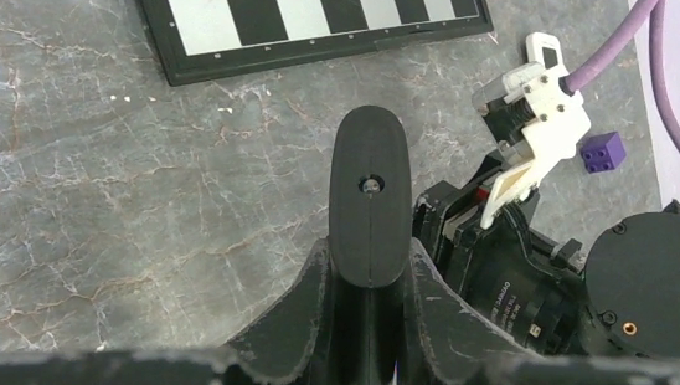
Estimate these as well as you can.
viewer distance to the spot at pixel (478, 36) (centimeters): 50.5
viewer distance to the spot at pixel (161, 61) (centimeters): 29.5
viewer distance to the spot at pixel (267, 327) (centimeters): 8.9
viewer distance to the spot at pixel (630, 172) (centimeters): 67.2
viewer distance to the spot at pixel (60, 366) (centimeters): 3.6
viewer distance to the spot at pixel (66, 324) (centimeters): 27.1
